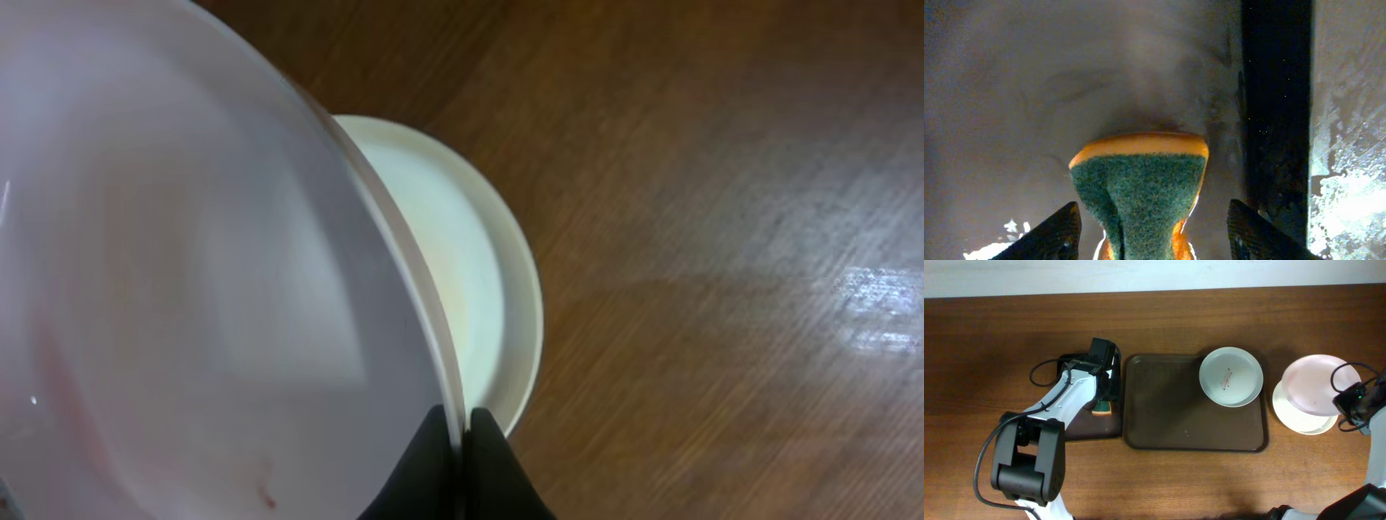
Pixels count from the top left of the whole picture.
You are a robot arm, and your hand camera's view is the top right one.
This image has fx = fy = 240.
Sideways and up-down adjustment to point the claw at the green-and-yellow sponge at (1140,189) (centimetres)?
0.6 centimetres to the left, 0.8 centimetres up
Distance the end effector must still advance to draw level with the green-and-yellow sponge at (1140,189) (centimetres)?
0.6 centimetres
